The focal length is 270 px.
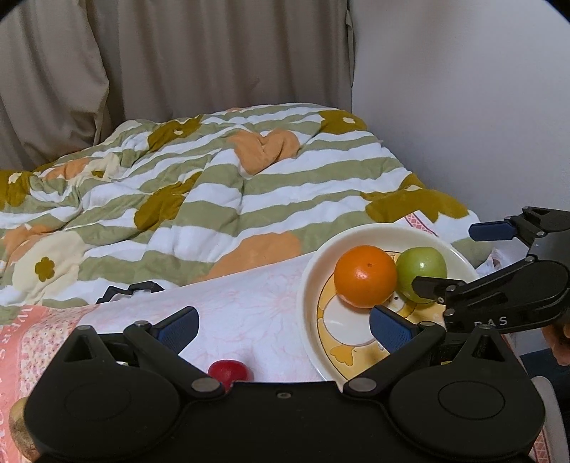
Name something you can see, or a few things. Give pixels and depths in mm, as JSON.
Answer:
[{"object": "green-striped quilt", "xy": [220, 184], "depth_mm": 624}, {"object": "curtain", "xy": [213, 56], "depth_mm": 925}]

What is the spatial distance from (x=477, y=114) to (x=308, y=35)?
86.0cm

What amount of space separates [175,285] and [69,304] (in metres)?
0.290

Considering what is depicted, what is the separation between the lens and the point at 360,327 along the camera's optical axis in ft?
0.770

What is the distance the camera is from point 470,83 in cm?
49.5

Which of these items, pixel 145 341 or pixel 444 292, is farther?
pixel 444 292

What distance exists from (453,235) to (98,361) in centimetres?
53.5

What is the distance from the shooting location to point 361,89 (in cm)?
101.0

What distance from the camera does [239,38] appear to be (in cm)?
88.7

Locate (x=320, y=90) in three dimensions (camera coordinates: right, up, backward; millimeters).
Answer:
(181, 813, -1187)

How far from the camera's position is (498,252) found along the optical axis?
0.587m

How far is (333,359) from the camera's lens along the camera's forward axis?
0.216 m

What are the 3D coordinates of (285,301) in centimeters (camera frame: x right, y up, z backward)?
(0.0, -5.2, -26.1)

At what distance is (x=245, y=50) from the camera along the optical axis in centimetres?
94.2

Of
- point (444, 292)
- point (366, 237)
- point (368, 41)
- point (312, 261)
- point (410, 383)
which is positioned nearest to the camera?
point (410, 383)

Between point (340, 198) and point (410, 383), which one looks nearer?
point (410, 383)

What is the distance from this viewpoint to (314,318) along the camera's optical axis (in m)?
0.237

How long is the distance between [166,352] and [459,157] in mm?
871
